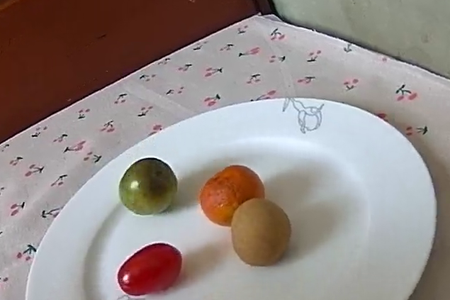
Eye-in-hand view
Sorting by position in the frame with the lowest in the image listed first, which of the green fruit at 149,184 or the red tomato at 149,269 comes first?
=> The red tomato
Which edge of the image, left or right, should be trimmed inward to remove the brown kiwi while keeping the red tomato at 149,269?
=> Right
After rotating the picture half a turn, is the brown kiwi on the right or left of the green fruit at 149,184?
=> Left
